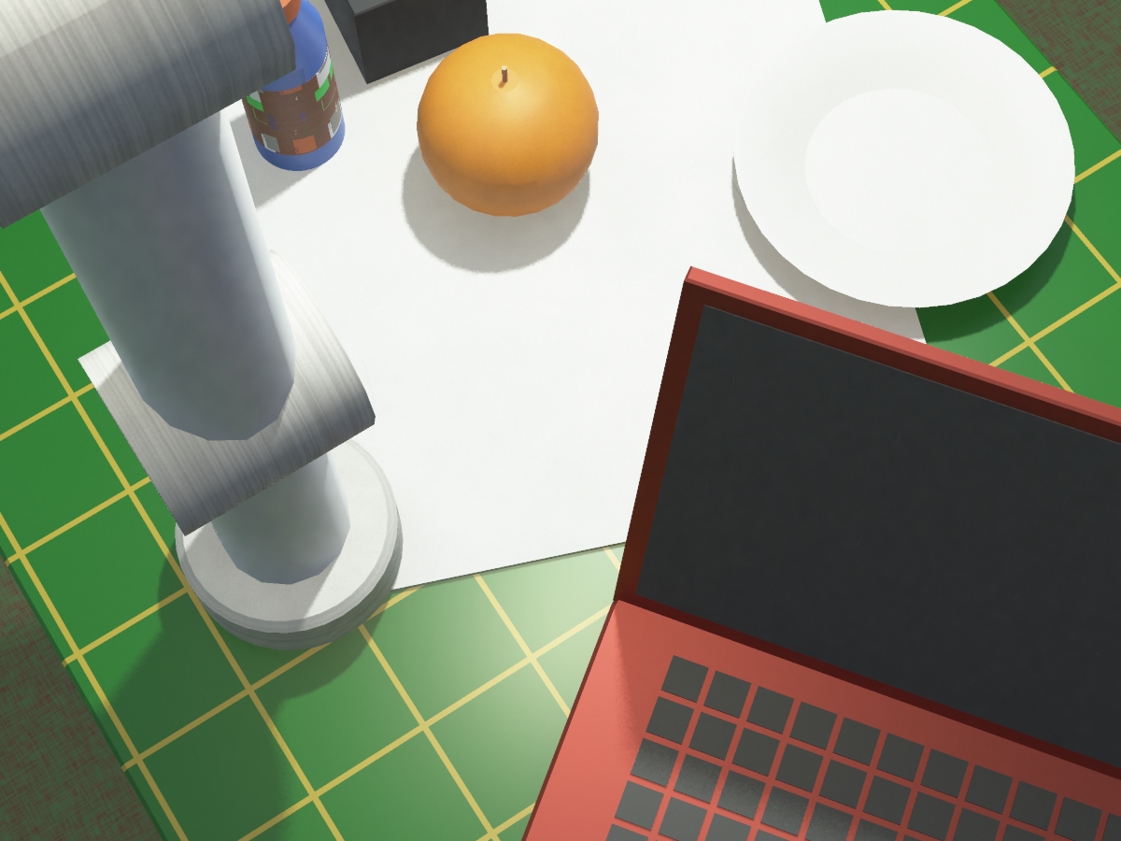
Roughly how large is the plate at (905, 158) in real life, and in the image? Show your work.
True span ≈ 15.8 cm
Endpoints: (734, 158), (1073, 158)
Apparent span = 1073 - 734 = 339 px
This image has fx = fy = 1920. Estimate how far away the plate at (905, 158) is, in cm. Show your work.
Distance = focal length × true span / apparent span = 1920 × 15.8 / 339 = 89.5 cm
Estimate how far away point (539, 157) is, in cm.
84.6
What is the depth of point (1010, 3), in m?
2.067
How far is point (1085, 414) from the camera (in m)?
0.651
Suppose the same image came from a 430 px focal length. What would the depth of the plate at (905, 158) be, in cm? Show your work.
Distance = focal length × true span / apparent span = 430 × 15.8 / 339 = 20.0 cm
